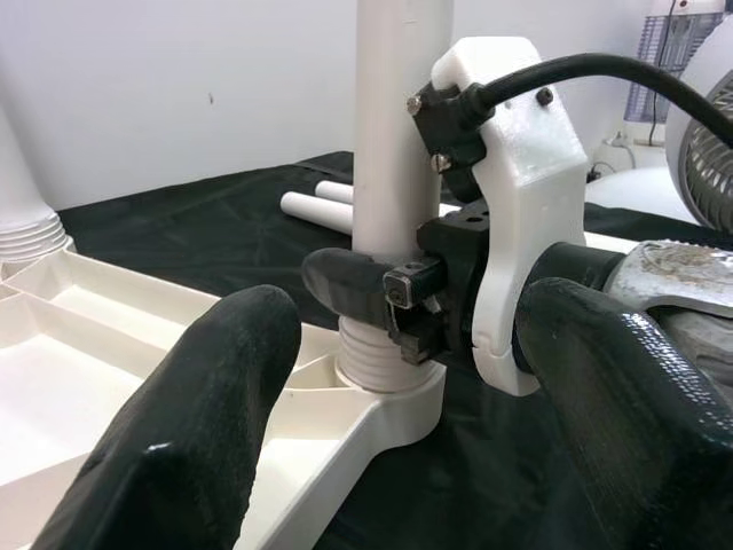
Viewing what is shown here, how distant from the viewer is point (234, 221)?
46.6cm

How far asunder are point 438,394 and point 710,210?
43.5 centimetres

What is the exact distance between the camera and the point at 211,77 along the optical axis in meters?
0.555

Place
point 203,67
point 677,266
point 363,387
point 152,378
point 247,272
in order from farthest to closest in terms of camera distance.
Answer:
point 203,67 → point 247,272 → point 363,387 → point 677,266 → point 152,378

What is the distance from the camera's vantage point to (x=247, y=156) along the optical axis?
621 millimetres

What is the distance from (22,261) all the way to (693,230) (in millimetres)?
580

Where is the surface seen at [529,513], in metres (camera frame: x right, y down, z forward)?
(0.063, 0.097, 0.185)

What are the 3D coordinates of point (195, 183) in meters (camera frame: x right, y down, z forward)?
(-0.216, -0.109, 0.568)

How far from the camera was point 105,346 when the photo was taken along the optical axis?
0.266 meters

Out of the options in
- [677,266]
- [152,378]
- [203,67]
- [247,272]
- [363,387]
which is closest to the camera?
[152,378]

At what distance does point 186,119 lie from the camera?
0.548 m

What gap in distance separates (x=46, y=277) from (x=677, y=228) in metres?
0.550

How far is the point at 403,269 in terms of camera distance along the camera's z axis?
162mm

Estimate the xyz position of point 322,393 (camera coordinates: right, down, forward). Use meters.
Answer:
(-0.022, 0.054, 0.206)

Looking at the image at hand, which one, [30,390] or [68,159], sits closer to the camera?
[30,390]

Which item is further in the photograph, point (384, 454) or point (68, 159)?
point (68, 159)

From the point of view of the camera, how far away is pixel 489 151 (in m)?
0.141

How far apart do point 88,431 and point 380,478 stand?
0.146 m

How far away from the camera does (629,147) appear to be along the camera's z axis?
96.7 cm

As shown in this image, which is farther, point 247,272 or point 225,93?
point 225,93

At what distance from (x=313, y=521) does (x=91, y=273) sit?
0.253m

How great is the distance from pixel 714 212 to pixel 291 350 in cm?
54.1

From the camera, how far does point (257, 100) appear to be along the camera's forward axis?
60.7cm
